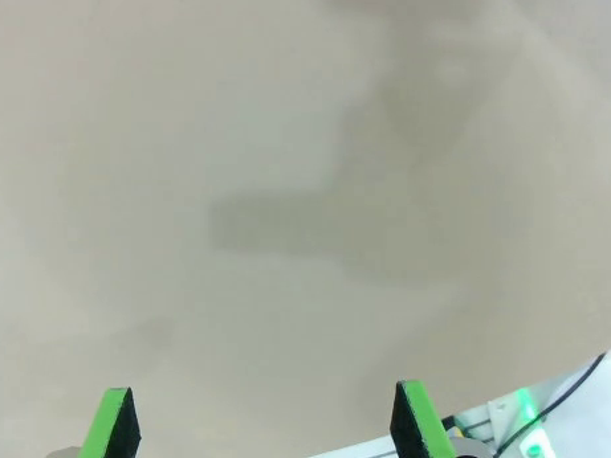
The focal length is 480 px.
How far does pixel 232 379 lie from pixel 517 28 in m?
0.269

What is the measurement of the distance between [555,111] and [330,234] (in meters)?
0.146

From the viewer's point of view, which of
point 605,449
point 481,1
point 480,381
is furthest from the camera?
point 605,449

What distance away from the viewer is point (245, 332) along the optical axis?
28.6 cm

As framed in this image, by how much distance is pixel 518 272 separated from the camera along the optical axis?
26.9 centimetres

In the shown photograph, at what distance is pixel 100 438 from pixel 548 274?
10.27 inches

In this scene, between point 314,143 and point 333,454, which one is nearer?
point 314,143

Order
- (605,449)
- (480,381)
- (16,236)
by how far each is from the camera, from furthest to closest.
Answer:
(605,449) → (480,381) → (16,236)

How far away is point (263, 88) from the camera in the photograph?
0.239 m

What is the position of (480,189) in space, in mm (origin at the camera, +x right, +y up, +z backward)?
(96, 22, -253)

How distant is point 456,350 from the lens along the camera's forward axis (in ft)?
0.941

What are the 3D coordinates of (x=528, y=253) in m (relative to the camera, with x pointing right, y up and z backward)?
(0.132, -0.013, -0.264)

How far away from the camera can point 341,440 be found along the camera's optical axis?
12.35 inches

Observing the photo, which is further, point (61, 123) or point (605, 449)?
point (605, 449)

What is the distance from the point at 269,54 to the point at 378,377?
20.3 cm

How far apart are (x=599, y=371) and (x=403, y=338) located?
289 mm

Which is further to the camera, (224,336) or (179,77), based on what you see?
(224,336)

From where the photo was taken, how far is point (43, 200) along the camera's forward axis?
0.853 ft

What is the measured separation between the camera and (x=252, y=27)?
9.00 inches

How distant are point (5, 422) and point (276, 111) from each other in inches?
13.10

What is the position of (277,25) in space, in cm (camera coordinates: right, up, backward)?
(-1.2, 10.3, -22.8)

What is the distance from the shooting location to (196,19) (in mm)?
227

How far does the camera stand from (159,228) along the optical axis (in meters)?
0.265
